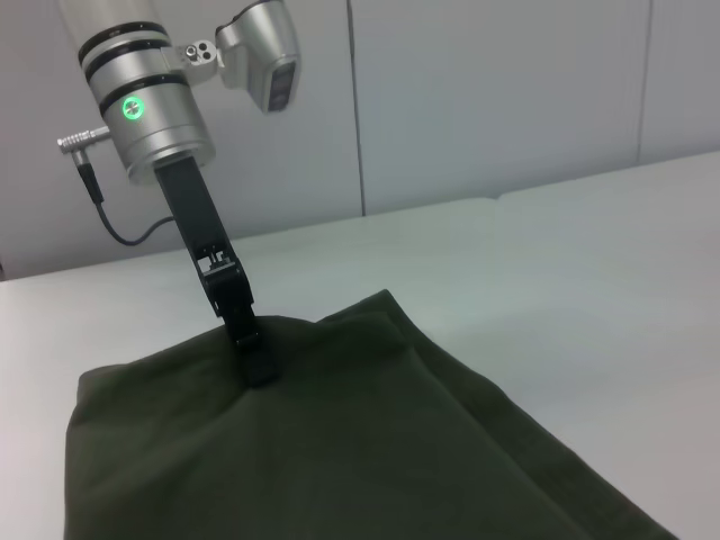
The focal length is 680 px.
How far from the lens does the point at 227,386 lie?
46.5 cm

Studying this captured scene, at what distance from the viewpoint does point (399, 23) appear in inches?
30.04

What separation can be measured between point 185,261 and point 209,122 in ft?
0.506

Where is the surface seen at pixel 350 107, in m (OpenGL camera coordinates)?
(-0.018, 0.189, -0.779)

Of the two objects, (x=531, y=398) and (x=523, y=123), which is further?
(x=523, y=123)

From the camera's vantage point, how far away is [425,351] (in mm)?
482

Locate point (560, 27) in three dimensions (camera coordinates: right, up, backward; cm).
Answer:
(23.3, 29.3, -82.3)

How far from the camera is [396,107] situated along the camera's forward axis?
796 mm

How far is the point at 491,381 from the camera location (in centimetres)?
44.6

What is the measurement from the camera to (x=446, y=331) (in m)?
0.525

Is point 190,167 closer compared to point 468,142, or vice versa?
point 190,167

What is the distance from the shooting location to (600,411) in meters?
0.413

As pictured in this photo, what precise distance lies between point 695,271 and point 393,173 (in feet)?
1.187

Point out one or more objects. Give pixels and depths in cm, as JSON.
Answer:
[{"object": "shirt", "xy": [338, 451], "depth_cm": 39.1}]

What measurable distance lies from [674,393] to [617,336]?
0.253 ft

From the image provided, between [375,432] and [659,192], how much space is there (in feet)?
1.801

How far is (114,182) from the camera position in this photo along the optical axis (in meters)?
0.727

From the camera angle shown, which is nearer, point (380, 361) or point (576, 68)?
point (380, 361)
